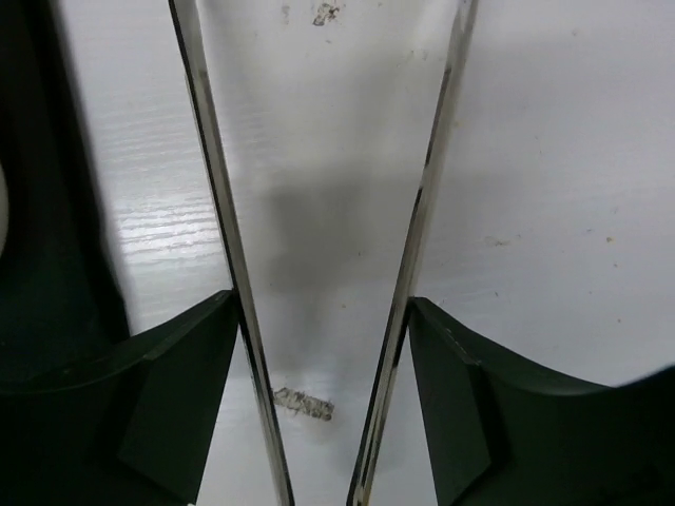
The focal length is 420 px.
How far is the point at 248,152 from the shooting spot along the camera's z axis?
16.8 cm

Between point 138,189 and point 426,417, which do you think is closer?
point 426,417

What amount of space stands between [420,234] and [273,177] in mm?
67

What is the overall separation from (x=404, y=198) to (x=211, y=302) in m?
0.090

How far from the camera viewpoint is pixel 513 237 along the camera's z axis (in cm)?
18.1

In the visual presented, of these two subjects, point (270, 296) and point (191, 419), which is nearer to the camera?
point (191, 419)

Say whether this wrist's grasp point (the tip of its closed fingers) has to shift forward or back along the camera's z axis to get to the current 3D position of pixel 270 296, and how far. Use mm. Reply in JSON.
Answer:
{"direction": "forward", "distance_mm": 31}

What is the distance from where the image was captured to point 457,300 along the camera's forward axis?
0.609 feet

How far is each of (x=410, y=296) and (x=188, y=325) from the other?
10.3 centimetres

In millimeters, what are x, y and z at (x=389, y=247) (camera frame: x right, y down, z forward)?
(22, -4, 179)

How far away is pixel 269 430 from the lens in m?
0.193

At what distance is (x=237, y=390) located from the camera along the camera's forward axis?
188 mm

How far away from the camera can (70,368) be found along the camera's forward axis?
3.21 inches

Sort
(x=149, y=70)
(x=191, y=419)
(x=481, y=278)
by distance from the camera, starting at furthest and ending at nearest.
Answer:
1. (x=481, y=278)
2. (x=149, y=70)
3. (x=191, y=419)

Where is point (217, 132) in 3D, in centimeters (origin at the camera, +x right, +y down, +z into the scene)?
(-4.8, -5.0, 16.6)

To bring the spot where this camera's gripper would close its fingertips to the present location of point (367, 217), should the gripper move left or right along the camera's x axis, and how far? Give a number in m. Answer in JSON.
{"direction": "right", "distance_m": 0.019}

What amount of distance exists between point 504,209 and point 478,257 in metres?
0.024

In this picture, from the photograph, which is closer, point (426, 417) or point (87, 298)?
point (426, 417)

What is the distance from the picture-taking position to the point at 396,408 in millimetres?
194

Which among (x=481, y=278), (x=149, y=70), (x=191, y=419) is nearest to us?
(x=191, y=419)

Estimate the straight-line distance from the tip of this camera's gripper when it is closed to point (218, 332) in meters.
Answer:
0.037

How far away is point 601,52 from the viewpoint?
0.167 m

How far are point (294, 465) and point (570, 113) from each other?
20.0 centimetres

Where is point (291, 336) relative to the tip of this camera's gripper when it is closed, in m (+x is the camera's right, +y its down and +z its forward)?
(-0.014, 0.019, 0.035)

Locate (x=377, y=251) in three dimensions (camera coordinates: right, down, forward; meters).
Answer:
(0.017, -0.002, 0.179)

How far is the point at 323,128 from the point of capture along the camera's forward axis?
0.168 meters

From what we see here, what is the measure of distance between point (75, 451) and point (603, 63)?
21.3 centimetres
